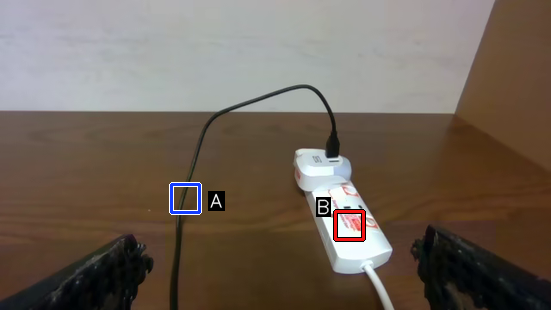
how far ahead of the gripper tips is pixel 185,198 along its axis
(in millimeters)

~233 mm

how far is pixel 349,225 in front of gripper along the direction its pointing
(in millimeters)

~173 mm

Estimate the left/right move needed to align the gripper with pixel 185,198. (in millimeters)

left by 115 mm

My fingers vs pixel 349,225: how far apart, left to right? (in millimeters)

right by 82 mm

